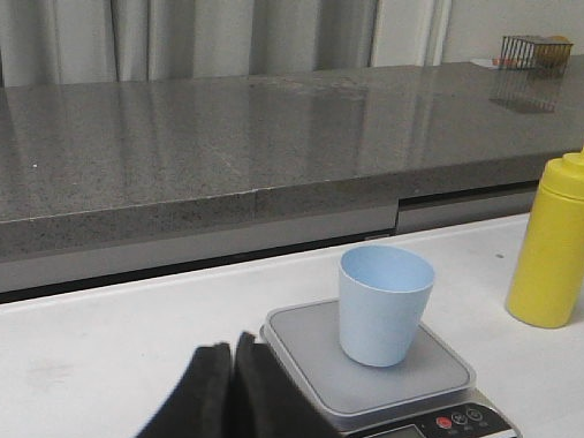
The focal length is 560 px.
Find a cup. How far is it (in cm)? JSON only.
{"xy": [386, 302], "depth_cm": 42.9}
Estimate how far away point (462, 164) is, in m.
0.750
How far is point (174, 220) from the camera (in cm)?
63.7
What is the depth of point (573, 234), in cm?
52.8
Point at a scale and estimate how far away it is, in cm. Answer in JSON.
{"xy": [392, 382], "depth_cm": 46.1}
